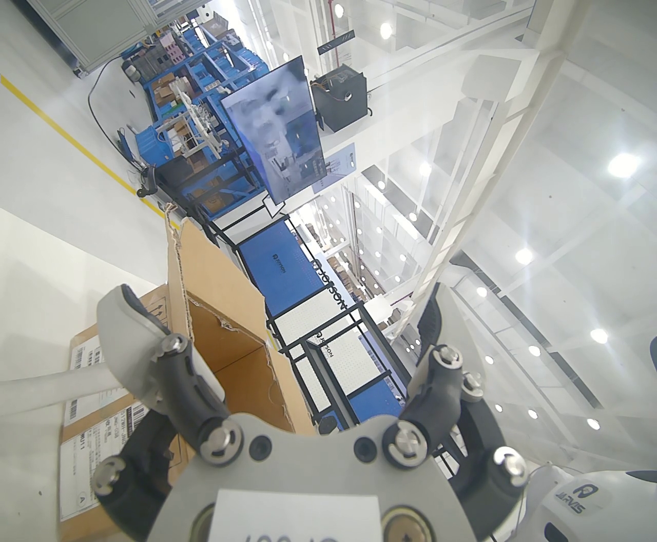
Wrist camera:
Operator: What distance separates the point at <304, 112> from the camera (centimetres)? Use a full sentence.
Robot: The point at <304, 112> lies at roughly 249.7 cm from the camera.
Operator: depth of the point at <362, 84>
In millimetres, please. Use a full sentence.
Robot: In this image, the depth of the point at <362, 84> is roughly 3376 mm.
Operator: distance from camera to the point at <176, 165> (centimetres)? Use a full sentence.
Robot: Along the camera's viewing axis, the point at <176, 165> is 236.0 cm out.
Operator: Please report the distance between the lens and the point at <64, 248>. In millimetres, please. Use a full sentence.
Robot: Relative to the camera, the point at <64, 248> sits at a depth of 382 mm.
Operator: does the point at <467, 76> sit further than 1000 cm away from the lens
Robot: No
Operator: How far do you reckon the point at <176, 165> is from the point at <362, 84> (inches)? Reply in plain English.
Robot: Straight-line distance, the point at <176, 165> to the point at <362, 84>: 110.1 in.
